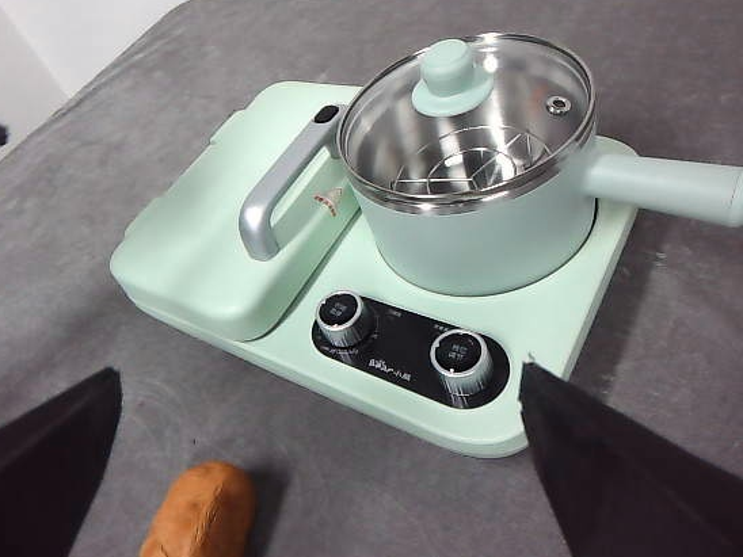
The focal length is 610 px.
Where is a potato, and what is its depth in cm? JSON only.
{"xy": [198, 512], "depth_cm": 36.6}
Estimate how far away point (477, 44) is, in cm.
41.4
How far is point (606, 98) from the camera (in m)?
0.56
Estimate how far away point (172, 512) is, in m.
0.37
